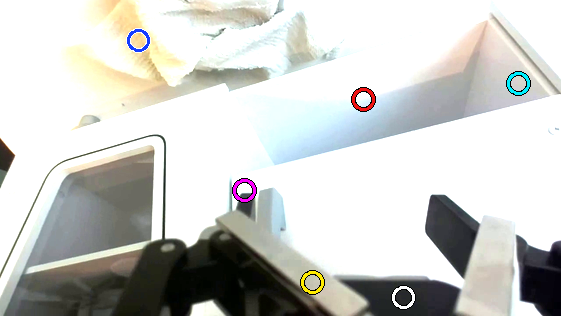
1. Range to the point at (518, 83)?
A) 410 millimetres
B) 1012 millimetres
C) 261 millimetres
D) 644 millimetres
C)
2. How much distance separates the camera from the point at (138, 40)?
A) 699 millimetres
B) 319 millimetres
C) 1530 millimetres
B)
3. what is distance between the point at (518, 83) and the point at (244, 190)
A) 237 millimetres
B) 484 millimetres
A)
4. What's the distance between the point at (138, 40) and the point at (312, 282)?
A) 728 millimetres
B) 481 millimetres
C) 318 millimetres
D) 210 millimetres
C)
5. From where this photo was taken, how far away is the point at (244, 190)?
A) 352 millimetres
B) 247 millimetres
B)
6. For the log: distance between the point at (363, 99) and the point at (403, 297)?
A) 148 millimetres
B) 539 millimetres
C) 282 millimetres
C)
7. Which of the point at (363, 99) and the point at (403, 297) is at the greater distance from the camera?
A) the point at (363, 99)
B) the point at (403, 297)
A)
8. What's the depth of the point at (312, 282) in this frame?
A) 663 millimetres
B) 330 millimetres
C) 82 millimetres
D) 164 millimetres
C)
